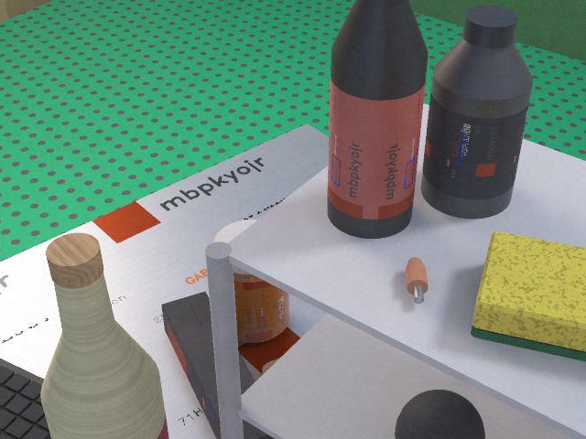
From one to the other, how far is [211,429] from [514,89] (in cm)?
43.2

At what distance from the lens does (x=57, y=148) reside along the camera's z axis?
110.22 inches

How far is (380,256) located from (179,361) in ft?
1.252

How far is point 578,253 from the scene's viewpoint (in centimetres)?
47.3

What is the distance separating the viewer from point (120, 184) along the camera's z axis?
8.671 feet

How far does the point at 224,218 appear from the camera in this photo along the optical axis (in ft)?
3.330

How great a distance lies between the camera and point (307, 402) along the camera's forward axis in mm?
604

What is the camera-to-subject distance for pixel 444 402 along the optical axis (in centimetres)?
53.0

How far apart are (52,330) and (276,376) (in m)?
0.336

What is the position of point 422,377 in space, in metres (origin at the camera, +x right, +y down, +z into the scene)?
(0.093, 0.114, 0.621)

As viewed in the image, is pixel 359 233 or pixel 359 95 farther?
pixel 359 233

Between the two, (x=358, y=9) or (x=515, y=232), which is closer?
(x=358, y=9)

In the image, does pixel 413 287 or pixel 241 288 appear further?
pixel 241 288

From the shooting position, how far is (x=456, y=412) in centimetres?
52.5

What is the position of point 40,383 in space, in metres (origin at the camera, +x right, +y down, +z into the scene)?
(-0.229, 0.150, 0.798)

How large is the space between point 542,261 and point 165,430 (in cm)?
28.4

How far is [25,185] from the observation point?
2.641 metres
